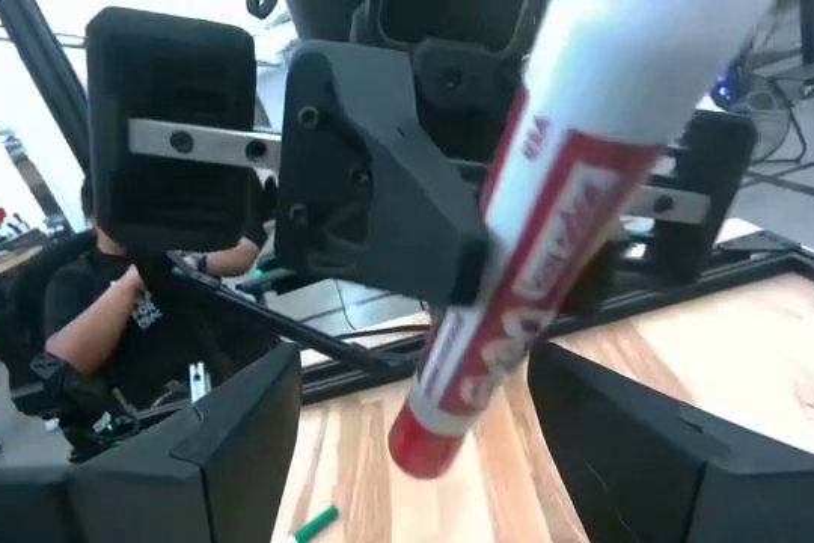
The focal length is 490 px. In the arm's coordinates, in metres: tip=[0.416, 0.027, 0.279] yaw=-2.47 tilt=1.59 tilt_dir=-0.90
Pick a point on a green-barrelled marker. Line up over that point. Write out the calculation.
Green-barrelled marker: at (327, 518)
Going straight down, the gripper lands at: (415, 357)
Error right in the image: about -0.141 m
Error up in the image: about 0.266 m, ignoring height (the point only appears below the landing spot because of the viewpoint)
Image right, in the arm's axes = (cos(yaw), sin(yaw)) = (cos(-2.47), sin(-2.47)) = (-0.783, -0.622)
Image up, in the arm's axes = (-sin(yaw), cos(yaw)) = (0.622, -0.783)
Move = error right * image right + error up * image up = -0.141 * (-0.783, -0.622) + 0.266 * (0.622, -0.783) = (0.276, -0.121) m
Goal = tip + move = (0.416, 0.027) + (0.276, -0.121) = (0.692, -0.094) m
Length of the move = sqrt(0.276^2 + (-0.121)^2) = 0.301 m
Already lined up (within 0.02 m)? 0.301 >= 0.02, so no
